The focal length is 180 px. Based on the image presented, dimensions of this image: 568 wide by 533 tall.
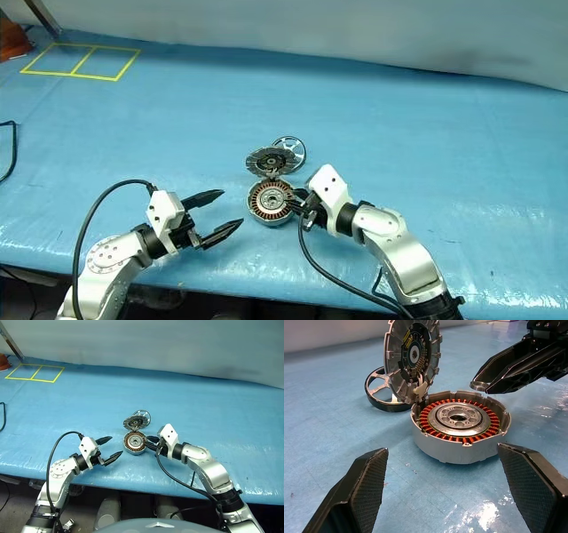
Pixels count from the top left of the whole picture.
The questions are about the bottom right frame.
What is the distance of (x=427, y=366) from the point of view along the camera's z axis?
0.187m

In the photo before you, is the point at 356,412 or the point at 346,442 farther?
the point at 356,412

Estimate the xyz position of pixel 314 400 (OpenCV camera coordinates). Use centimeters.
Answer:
(-16.6, -4.0, 25.7)

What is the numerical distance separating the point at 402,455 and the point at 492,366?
128mm

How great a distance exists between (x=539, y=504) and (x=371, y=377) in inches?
9.40

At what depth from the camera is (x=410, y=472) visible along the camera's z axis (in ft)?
0.500

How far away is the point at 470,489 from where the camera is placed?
139 millimetres

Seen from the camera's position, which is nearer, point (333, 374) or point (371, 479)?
point (371, 479)

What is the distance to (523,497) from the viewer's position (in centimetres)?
8.1

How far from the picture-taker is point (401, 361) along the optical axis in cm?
14.9

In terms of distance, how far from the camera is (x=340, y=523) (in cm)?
5.9

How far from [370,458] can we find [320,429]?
15.6 centimetres

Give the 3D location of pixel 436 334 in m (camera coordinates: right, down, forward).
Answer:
(0.011, -0.097, 0.180)

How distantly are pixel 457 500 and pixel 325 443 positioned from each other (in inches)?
5.72

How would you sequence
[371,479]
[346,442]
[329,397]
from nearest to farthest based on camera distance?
[371,479]
[346,442]
[329,397]

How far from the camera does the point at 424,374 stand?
0.186 m

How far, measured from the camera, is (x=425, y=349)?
176mm
